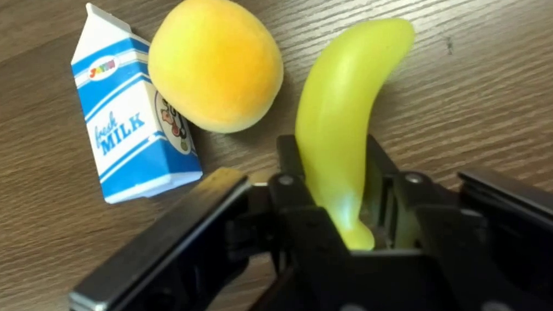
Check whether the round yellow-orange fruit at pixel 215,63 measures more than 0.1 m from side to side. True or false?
False
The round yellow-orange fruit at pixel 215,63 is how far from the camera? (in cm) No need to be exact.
17 cm
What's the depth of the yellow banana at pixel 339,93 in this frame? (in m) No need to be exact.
0.16 m
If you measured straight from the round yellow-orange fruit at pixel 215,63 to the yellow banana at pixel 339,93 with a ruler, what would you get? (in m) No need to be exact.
0.05 m
